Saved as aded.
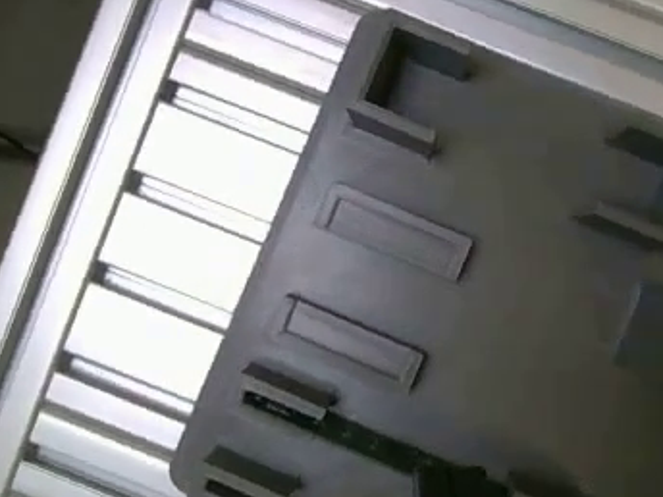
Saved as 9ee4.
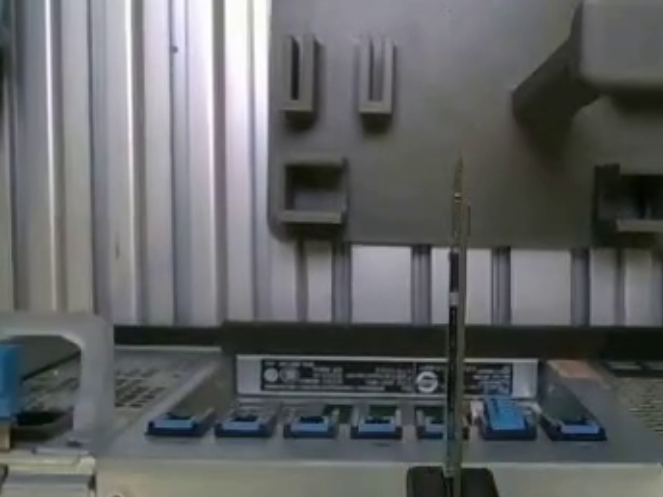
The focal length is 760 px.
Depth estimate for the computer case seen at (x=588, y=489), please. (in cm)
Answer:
19.9 cm.
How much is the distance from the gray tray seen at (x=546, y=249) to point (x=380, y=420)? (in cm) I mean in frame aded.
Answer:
9.3 cm.
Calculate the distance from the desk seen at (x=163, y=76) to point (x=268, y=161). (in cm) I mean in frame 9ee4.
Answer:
6.7 cm.
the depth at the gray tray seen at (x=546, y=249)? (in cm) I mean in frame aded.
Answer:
29.1 cm.
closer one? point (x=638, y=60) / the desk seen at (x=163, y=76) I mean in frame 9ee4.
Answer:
Point (x=638, y=60).
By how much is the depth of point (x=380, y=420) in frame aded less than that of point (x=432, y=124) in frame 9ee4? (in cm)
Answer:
6.7 cm.
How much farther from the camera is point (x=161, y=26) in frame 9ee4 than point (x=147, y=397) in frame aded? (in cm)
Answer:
6.0 cm.
